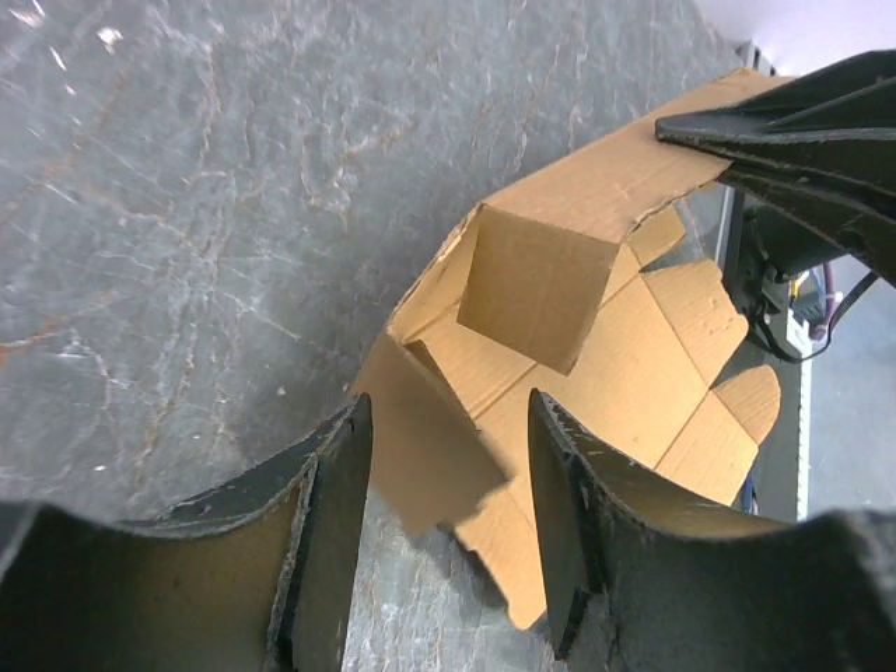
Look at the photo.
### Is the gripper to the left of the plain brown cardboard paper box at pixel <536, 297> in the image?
Yes.

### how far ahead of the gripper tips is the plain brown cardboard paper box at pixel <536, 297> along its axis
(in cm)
I'd say 3.3 centimetres.

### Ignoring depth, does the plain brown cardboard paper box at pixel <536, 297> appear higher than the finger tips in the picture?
Yes.

